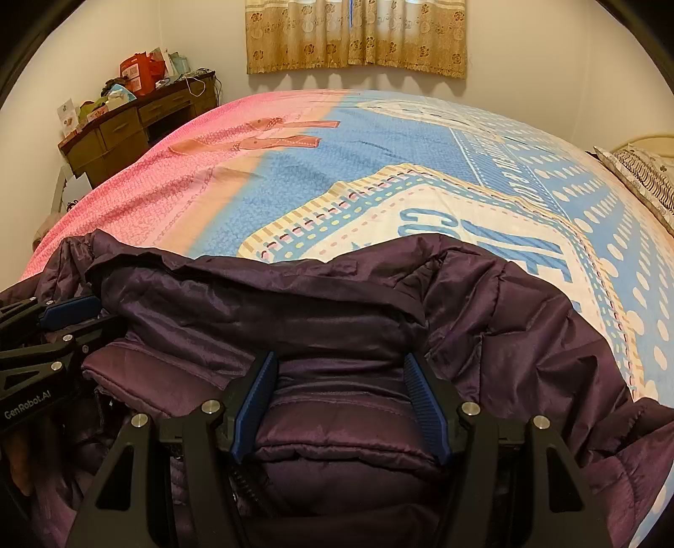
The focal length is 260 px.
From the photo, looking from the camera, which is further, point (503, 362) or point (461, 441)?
point (503, 362)

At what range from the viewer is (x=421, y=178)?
23.2 centimetres

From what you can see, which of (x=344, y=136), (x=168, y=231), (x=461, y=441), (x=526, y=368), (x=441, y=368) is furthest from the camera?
(x=344, y=136)

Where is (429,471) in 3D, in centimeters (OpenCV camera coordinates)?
(3.0, 6.0, 6.8)

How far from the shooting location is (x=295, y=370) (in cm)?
11.1

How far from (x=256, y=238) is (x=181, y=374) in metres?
0.120

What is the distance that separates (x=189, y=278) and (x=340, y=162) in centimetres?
21.4

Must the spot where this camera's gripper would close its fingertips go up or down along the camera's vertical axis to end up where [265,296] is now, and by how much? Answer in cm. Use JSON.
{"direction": "up", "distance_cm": 3.4}

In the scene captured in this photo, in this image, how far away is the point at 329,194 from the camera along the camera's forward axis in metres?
0.219

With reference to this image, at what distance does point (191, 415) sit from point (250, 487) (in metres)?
0.031

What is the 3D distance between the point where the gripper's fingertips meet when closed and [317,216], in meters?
0.122

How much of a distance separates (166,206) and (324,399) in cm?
26.4

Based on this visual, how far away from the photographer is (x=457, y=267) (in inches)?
4.73

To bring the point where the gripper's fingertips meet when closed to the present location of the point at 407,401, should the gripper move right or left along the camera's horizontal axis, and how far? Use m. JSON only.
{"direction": "right", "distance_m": 0.029}

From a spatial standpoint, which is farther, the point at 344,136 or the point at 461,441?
the point at 344,136

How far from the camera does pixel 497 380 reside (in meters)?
0.095

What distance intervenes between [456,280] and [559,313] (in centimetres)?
5.7

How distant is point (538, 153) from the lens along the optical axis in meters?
0.365

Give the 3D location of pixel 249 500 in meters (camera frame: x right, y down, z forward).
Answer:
(-0.030, 0.071, 0.063)

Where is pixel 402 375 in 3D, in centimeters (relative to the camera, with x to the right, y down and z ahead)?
(2.9, 3.8, 11.2)

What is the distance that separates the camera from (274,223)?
201mm

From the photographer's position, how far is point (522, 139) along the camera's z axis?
0.426m

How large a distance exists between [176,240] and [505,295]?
24.8 centimetres

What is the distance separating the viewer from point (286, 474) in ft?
0.238

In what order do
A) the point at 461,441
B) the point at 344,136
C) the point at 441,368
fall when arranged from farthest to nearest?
the point at 344,136 → the point at 441,368 → the point at 461,441

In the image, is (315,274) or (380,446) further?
(315,274)

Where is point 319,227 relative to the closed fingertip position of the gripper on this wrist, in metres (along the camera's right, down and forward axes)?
(-0.015, -0.085, 0.063)
